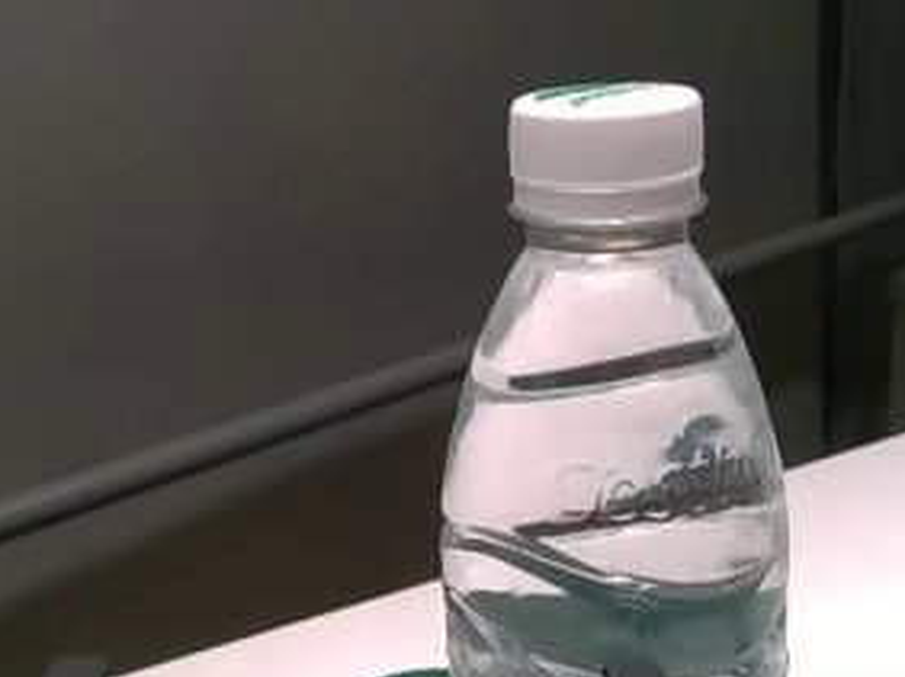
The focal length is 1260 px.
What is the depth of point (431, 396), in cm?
110.0
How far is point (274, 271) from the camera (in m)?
0.977
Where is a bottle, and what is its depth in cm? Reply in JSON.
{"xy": [614, 531], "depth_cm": 21.2}
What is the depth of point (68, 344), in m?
0.898
